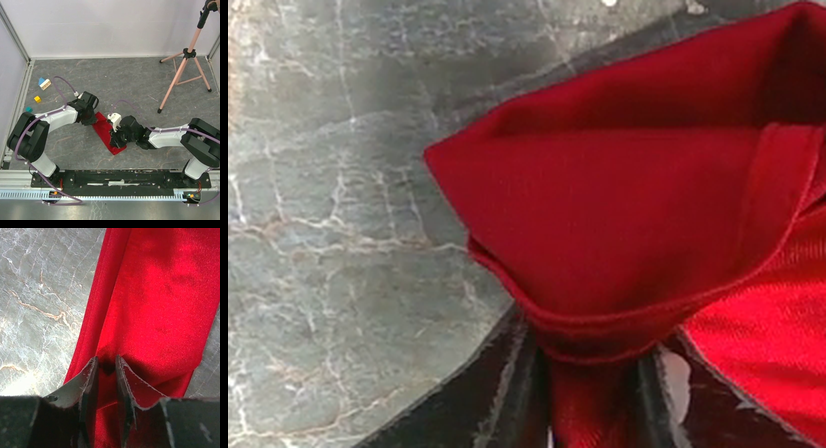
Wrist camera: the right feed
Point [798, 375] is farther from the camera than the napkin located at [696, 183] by 1.5 inches.
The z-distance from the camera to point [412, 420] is 3.8 inches.
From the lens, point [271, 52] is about 5.0 inches away.
